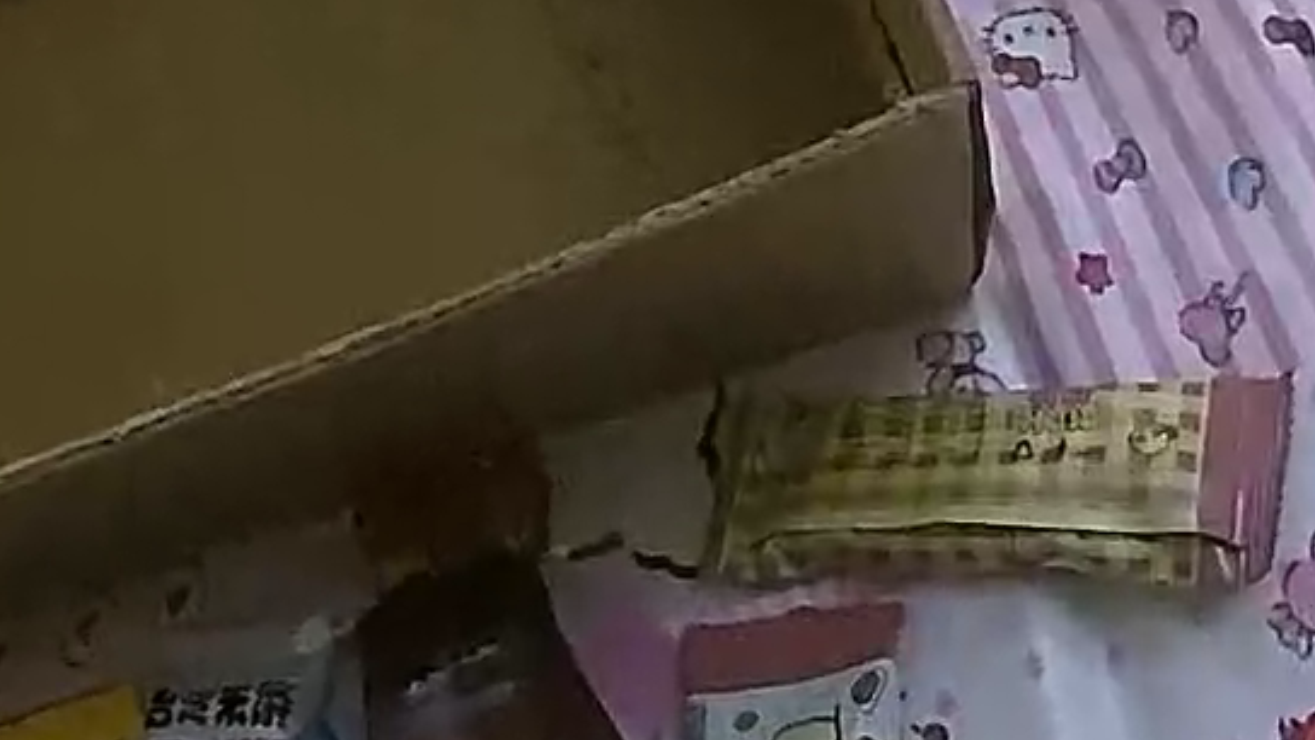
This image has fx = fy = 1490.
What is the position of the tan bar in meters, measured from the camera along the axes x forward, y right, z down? 0.224, 0.066, 0.019
